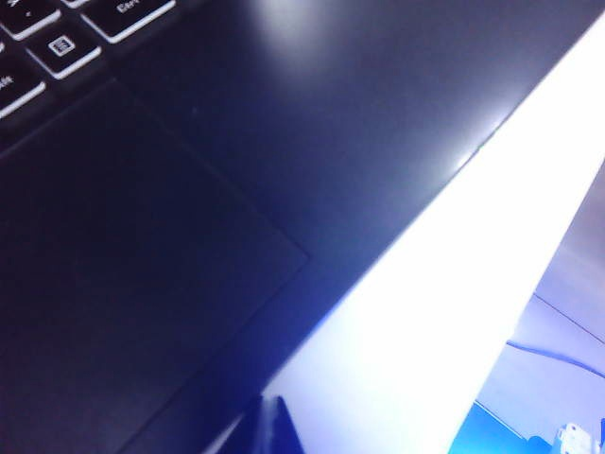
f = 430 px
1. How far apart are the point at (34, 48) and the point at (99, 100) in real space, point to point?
23 millimeters
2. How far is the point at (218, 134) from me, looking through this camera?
105 millimeters
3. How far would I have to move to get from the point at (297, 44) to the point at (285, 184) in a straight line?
43 millimeters
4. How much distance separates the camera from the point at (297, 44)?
118 millimeters
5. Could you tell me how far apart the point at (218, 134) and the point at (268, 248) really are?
32 millimeters
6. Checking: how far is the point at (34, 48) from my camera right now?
108 millimeters
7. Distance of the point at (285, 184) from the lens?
102 millimeters
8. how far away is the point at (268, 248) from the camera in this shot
96 millimeters
